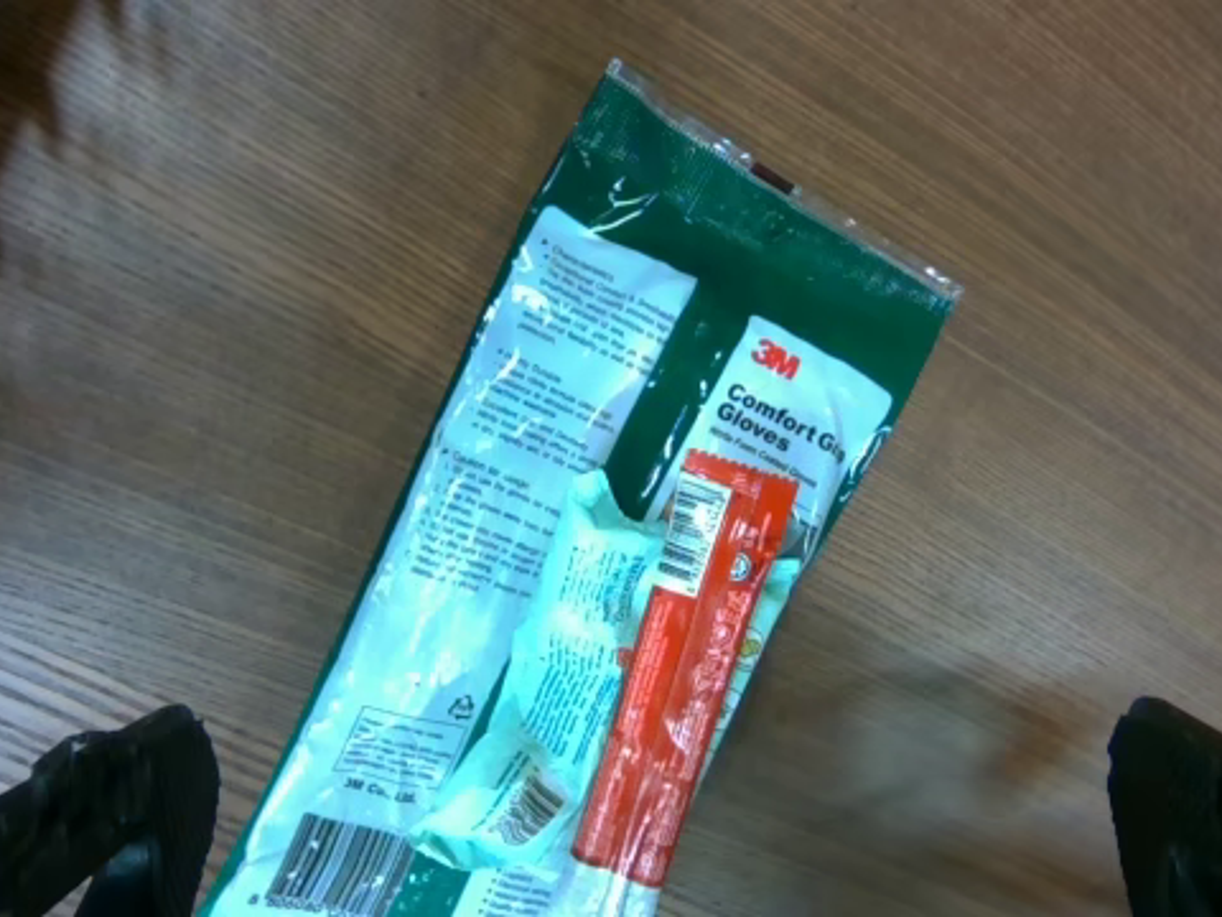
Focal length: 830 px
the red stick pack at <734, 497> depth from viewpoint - 23.0 centimeters
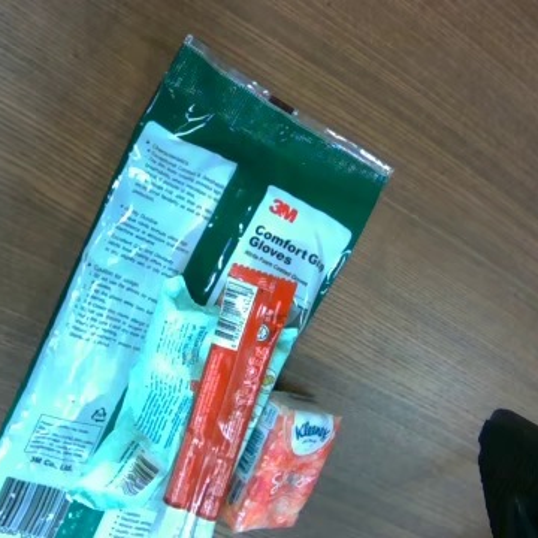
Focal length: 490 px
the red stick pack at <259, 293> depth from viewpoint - 23.0 centimeters
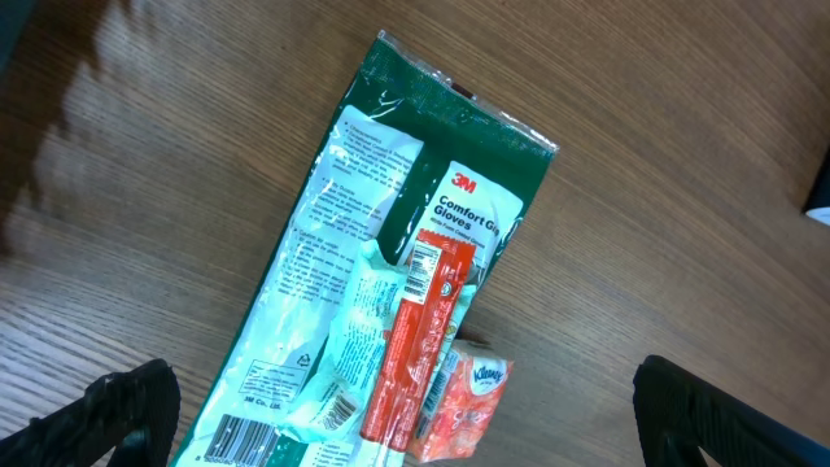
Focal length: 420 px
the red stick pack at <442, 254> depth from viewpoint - 23.0 centimeters
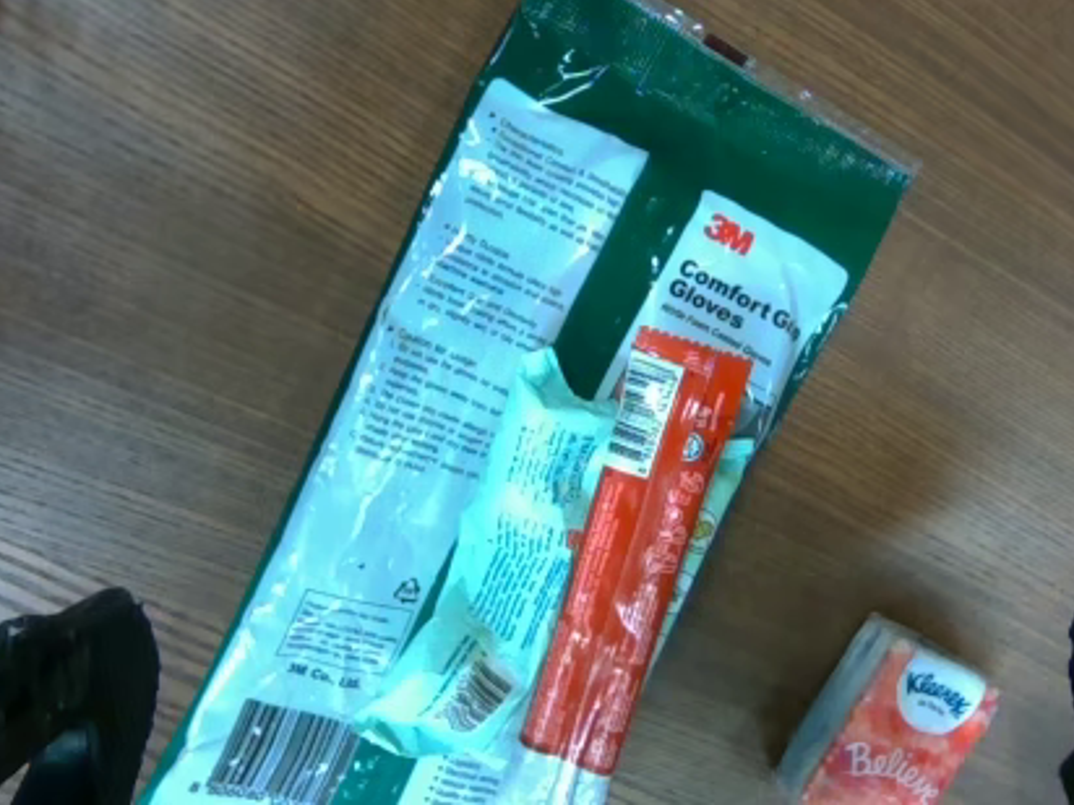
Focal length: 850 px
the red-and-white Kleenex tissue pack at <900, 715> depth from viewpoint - 29.2 centimeters
